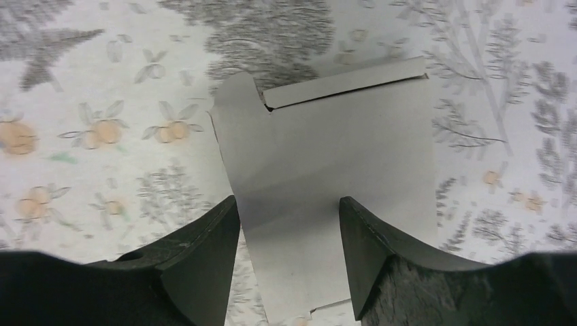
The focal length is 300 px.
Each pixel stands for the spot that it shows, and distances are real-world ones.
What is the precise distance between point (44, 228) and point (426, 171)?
212 mm

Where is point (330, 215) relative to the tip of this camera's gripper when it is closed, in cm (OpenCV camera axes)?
(2.1, 0.7, 0.1)

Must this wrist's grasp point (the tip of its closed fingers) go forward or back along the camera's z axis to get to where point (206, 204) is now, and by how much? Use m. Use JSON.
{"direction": "forward", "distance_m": 0.022}

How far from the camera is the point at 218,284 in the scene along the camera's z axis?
0.336ft

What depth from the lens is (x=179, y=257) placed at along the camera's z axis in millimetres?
72

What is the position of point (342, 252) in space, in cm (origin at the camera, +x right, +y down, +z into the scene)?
(2.8, 4.7, 15.9)

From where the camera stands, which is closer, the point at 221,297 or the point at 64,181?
the point at 221,297

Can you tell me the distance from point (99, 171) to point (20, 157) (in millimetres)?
38

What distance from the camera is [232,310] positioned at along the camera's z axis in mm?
192

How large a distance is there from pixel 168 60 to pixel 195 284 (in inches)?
4.59

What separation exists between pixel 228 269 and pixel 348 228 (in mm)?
52

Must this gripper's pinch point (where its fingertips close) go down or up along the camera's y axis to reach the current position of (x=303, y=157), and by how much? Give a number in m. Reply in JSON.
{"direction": "up", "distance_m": 0.023}

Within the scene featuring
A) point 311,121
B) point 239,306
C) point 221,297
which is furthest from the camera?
point 239,306

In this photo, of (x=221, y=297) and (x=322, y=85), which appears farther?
(x=322, y=85)

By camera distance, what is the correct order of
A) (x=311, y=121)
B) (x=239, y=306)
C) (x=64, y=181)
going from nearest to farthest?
1. (x=311, y=121)
2. (x=64, y=181)
3. (x=239, y=306)

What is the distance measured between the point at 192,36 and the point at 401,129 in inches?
4.49

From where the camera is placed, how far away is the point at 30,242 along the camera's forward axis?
0.538 feet

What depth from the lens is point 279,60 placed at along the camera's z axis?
15.6 centimetres

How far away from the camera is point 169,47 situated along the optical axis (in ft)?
0.484

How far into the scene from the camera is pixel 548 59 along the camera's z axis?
17.5cm

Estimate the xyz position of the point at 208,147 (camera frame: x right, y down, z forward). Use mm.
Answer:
(-46, -10, 163)

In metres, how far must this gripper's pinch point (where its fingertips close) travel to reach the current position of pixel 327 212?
0.020

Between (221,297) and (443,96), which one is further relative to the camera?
(443,96)

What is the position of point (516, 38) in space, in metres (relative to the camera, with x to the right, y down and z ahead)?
(0.131, -0.075, 0.169)

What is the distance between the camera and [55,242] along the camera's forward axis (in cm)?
16.6

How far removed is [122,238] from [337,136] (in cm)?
13.6

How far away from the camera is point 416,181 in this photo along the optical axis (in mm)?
155
